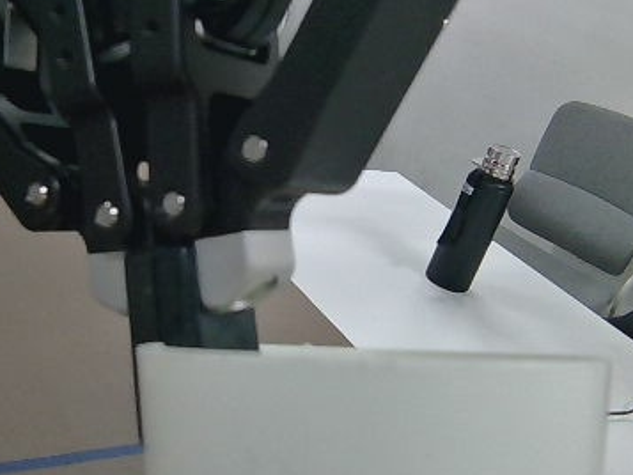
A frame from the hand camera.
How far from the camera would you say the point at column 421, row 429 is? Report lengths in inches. ~5.8 in
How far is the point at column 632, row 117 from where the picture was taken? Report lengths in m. ~2.617 m
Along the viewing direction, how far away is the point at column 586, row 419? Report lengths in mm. ~152 mm
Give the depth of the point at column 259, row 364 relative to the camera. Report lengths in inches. ~5.8 in
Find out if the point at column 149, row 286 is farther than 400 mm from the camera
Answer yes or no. no
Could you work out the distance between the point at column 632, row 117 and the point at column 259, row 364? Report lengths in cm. ~268.2 cm
